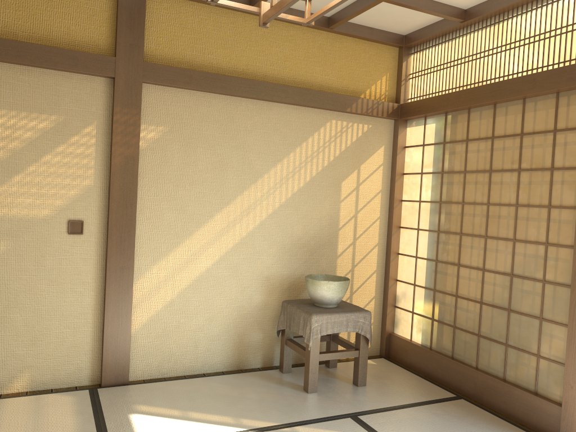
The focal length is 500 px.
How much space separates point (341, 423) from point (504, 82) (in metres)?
2.60

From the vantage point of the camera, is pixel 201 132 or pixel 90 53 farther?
pixel 201 132

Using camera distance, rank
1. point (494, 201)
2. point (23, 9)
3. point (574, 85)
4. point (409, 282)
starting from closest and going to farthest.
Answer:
point (574, 85), point (23, 9), point (494, 201), point (409, 282)

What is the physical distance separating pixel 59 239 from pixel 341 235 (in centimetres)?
230

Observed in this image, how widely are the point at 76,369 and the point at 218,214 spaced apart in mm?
1532

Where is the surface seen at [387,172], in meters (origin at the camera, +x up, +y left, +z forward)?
(0.41, -0.93, 4.68)

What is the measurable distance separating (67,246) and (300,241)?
6.04 ft

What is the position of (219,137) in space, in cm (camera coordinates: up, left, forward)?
(62, 55, 395)

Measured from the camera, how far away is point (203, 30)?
12.6 feet

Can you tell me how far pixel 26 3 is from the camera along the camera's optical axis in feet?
10.9

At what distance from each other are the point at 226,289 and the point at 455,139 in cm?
223

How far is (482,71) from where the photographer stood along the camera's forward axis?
152 inches

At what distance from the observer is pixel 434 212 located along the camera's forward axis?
14.0 feet

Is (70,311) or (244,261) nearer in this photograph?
(70,311)

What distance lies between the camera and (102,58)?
349 centimetres

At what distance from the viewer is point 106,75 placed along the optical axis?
350cm

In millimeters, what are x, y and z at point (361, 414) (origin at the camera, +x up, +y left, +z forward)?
(-1342, -497, 3375)

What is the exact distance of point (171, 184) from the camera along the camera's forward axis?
12.5 feet

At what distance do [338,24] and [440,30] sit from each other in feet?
2.80

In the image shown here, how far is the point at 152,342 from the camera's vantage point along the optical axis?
382 centimetres

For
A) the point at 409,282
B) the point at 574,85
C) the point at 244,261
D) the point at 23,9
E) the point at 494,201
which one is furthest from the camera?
the point at 409,282

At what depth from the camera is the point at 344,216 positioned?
4.50 metres

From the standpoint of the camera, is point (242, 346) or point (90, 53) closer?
point (90, 53)
